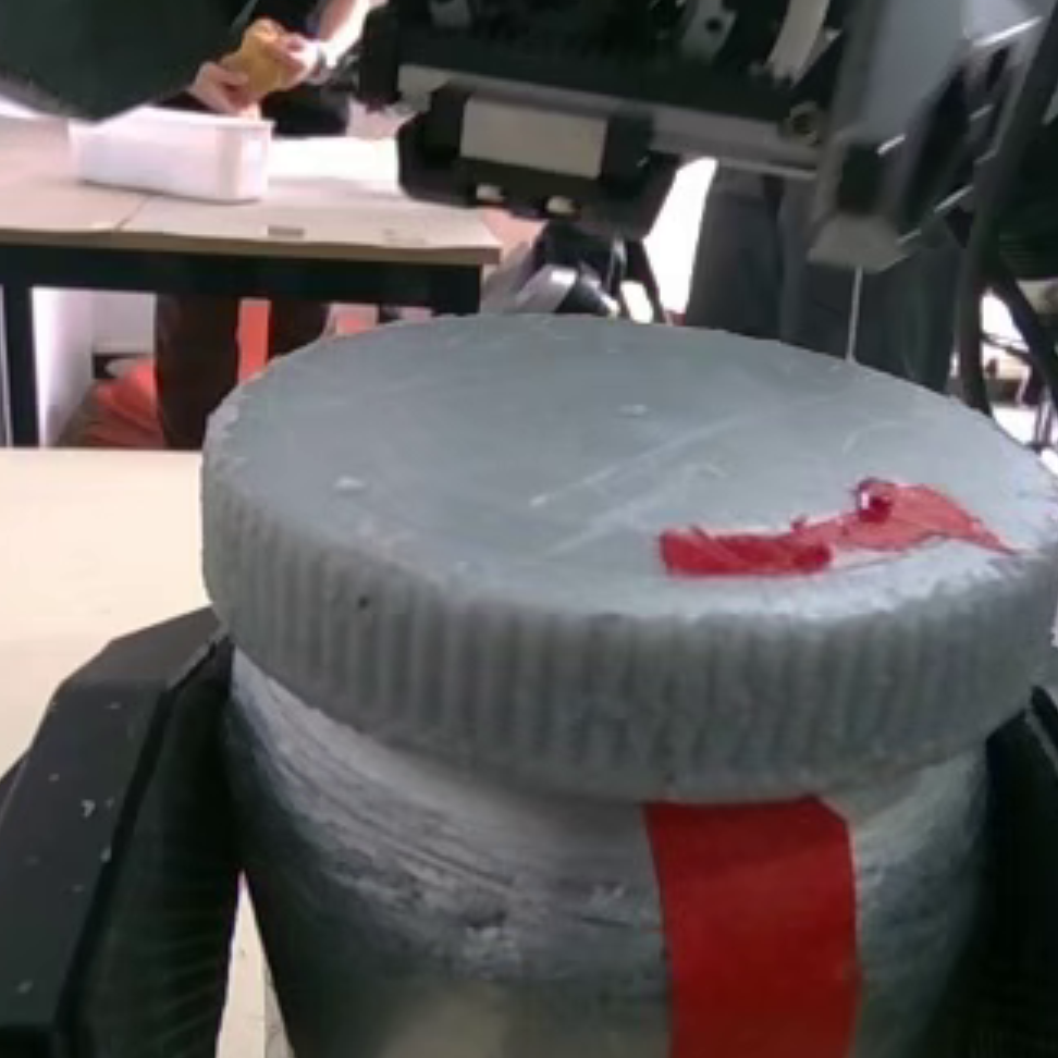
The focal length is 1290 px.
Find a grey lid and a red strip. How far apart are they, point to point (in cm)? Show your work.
Grey lid: pixel (435, 497), depth ≈ 6.9 cm
Red strip: pixel (755, 880), depth ≈ 6.4 cm
Difference in the image plane ≈ 2.5 cm
Depth difference = 6.9 - 6.4 = 0.5 cm
Total distance = √(difference in the image plane² + depth difference²) = √(2.5² + 0.5²) = 2.5 cm
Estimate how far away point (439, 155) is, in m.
0.174
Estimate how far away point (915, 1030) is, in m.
0.072
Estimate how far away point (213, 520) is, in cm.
7.1
